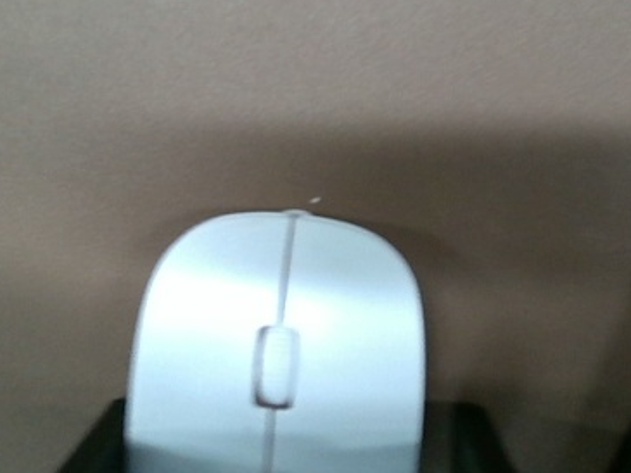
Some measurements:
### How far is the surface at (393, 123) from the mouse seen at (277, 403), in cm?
6.1 centimetres

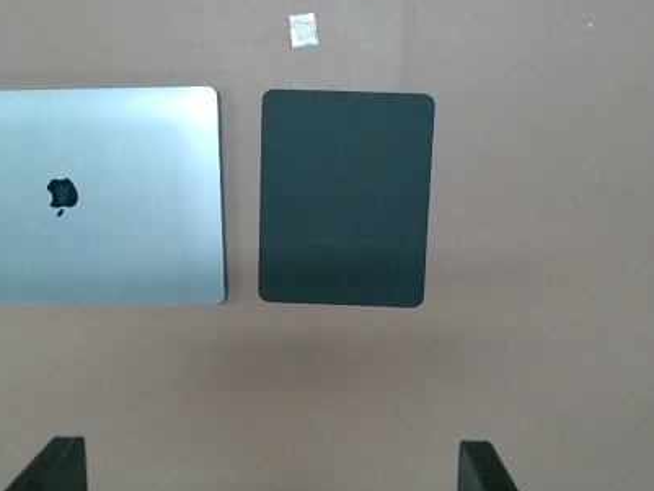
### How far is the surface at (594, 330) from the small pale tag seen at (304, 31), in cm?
40.8 centimetres

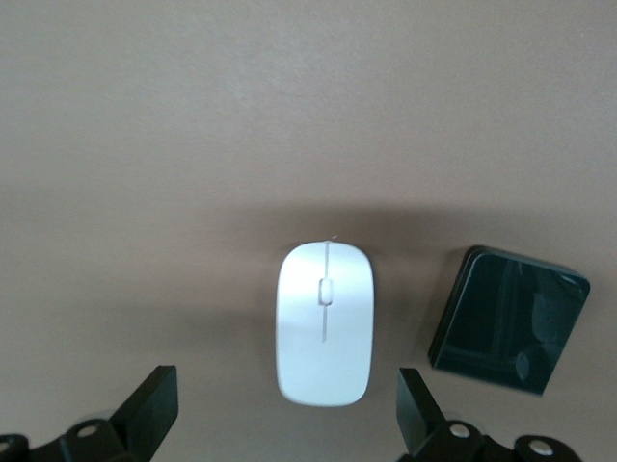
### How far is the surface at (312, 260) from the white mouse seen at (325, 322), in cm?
3.9 centimetres

